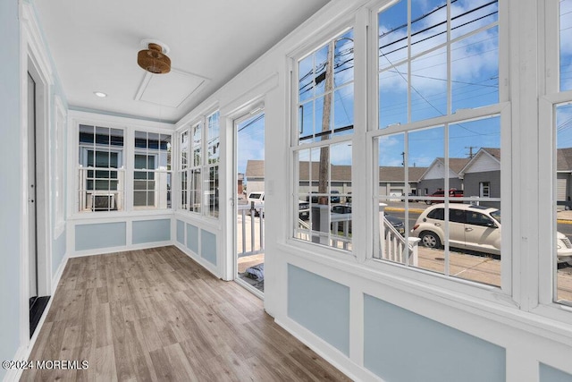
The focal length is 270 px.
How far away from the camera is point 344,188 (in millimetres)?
2018

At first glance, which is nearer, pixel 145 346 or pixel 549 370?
pixel 549 370

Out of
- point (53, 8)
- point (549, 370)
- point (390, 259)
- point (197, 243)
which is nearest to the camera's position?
point (549, 370)

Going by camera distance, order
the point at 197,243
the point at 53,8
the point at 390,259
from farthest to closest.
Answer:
the point at 197,243, the point at 53,8, the point at 390,259

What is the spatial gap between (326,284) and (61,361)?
2.06 m

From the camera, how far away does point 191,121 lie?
4.84m

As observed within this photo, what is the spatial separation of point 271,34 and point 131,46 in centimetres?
143

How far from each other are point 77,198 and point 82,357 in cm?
379

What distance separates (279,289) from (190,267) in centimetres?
226

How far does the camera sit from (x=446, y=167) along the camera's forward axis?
4.71ft

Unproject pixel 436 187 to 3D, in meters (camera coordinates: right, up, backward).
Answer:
(0.83, 0.02, -1.49)

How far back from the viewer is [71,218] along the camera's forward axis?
4.74 metres

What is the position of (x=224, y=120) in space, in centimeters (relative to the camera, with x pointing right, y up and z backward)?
(-82, 94, -362)

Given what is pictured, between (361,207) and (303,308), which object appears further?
(303,308)

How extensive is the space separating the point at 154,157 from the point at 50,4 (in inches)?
145

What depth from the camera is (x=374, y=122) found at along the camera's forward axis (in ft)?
5.79

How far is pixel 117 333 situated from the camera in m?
2.38

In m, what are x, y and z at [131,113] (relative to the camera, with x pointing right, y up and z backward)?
(-2.92, 1.47, -5.13)

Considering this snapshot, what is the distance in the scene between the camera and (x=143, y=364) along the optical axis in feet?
6.48

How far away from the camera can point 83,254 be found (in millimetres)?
4871

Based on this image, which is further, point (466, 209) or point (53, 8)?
point (53, 8)

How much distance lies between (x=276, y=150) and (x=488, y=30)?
68.2 inches

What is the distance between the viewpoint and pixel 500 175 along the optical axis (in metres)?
1.23
